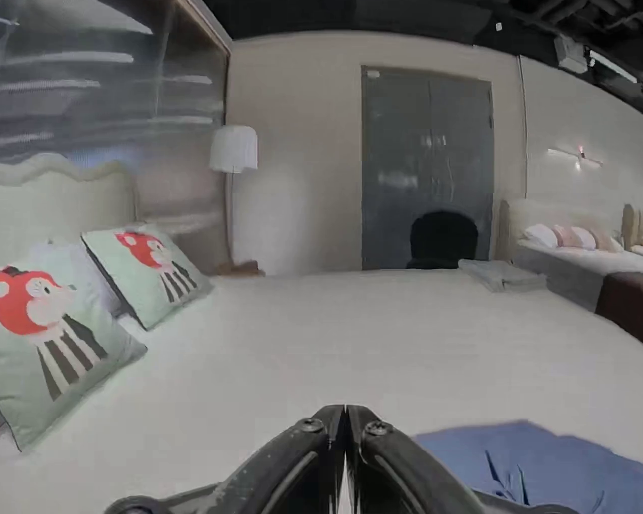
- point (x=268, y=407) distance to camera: 0.43 m
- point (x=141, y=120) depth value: 1.41 m
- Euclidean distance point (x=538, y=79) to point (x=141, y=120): 3.99 m
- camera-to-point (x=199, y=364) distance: 0.57 m
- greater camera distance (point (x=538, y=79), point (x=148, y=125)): point (x=538, y=79)
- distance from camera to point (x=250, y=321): 0.80 m
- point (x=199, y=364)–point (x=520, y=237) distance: 3.06 m
